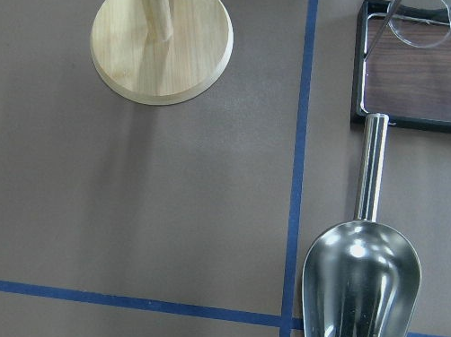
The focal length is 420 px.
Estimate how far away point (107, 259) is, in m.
0.399
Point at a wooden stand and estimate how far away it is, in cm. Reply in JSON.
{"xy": [161, 43], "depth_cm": 43.3}
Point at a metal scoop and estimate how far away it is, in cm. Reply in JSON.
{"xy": [362, 272], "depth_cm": 35.3}
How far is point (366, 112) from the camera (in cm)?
41.0
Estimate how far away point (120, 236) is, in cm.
40.3
